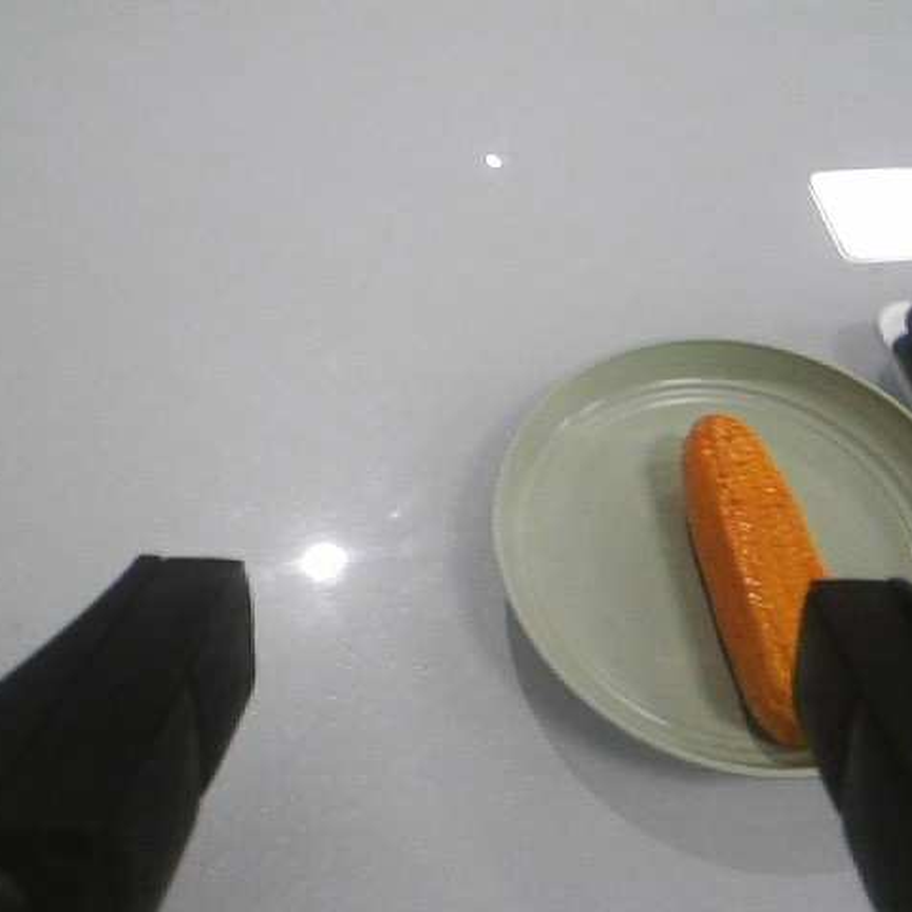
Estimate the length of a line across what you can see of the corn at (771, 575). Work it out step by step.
Real span ≈ 4.4 cm
Edges: (706, 596), (821, 561)
Apparent span = sqrt((821 - 706)^2 + (596 - 561)^2) = 120 px
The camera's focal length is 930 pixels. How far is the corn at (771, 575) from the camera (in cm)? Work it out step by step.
Depth = focal length * real span / apparent span = 930 * 4.4 / 120 = 34.1 cm
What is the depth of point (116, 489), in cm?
39.3
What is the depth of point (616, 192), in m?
0.535
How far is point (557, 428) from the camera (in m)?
0.400
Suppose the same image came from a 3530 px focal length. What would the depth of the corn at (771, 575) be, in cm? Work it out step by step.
Depth = focal length * real span / apparent span = 3530 * 4.4 / 120 = 129.4 cm
